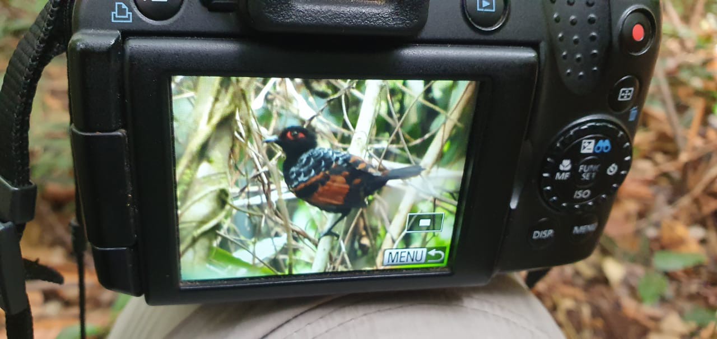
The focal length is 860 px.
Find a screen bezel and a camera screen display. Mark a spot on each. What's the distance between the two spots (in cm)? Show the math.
Screen bezel: at (331, 64), depth: about 16.0 cm
Camera screen display: at (317, 175), depth: about 17.4 cm
Offset across the image: about 2.1 cm
Depth offset = 17.4 - 16.0 = 1.4 cm
Straight-line distance = sqrt(offset across the image^2 + depth offset^2) = sqrt(2.1^2 + 1.4^2) = 2.5 cm
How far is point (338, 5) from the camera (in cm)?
15.5
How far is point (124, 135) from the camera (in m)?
0.16
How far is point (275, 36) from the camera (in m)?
0.16
